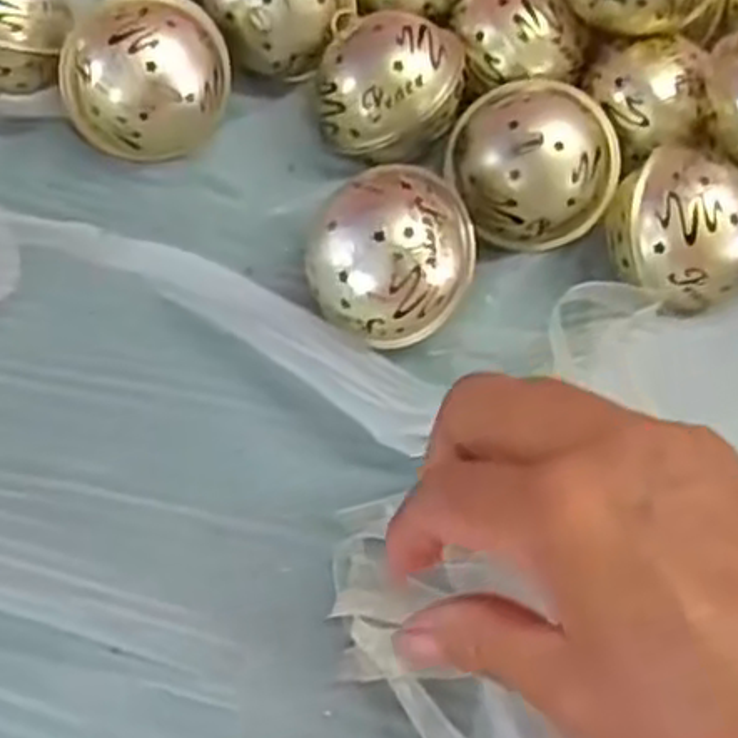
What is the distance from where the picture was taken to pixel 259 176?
15.90 inches

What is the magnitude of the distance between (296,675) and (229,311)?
125 mm

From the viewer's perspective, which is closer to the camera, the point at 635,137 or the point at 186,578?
the point at 186,578

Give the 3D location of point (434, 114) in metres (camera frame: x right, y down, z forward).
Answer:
(0.024, -0.092, 0.378)

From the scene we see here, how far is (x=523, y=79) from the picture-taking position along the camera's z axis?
0.387 meters

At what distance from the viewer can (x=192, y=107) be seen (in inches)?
14.85

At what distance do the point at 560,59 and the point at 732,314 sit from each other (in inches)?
4.50

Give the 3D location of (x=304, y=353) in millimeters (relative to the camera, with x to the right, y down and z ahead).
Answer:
(-22, -5, 358)

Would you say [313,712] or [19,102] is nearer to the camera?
[313,712]

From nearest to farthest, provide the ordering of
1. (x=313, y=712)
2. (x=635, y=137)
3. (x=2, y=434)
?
(x=313, y=712)
(x=2, y=434)
(x=635, y=137)

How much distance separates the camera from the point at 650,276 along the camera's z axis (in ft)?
1.184

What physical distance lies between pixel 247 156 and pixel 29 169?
8.2cm

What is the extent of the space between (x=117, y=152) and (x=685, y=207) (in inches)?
7.99

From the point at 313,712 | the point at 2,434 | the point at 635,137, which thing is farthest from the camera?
the point at 635,137

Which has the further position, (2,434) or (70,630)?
(2,434)

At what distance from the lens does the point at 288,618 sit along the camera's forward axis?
32.1 centimetres

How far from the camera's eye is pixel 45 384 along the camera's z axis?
1.163 feet

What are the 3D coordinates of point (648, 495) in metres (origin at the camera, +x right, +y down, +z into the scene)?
(0.062, 0.028, 0.233)

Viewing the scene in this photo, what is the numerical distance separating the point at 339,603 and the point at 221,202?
16.1 centimetres

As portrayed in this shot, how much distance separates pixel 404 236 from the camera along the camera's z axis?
335 millimetres

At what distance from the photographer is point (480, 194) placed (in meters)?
0.373

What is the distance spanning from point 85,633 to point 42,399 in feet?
0.275

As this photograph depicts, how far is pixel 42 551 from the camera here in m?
0.326
